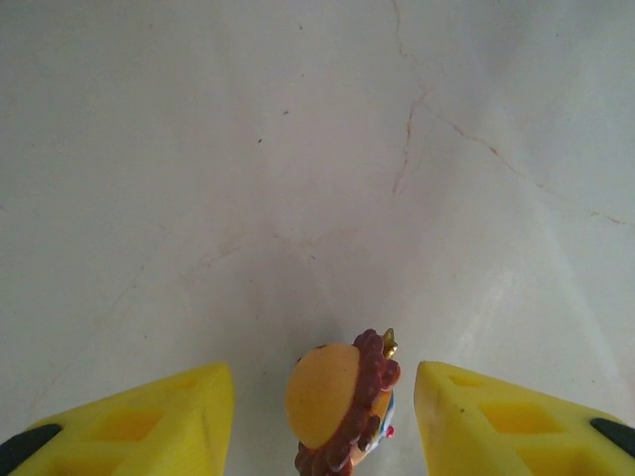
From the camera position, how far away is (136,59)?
131mm

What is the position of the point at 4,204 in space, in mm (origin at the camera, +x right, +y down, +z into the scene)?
(-97, -10, 119)

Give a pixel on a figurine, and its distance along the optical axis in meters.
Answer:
[337, 402], 0.088 meters

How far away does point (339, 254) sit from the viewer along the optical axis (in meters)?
0.134

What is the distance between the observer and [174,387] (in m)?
0.078

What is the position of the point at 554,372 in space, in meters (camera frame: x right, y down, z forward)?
(0.086, 0.049, 0.141)

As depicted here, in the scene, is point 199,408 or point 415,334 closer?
point 199,408

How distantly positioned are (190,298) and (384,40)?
11.7 cm

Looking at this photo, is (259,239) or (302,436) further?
(259,239)

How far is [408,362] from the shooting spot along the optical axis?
0.133 m

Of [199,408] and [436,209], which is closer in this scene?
[199,408]

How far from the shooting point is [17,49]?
0.412ft

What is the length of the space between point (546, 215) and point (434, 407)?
0.336ft

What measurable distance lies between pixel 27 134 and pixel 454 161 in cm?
14.5

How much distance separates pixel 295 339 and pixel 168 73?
0.100 meters

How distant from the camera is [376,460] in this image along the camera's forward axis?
0.417 feet

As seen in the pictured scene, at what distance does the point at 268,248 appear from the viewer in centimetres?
13.0

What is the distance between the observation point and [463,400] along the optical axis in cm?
7.0
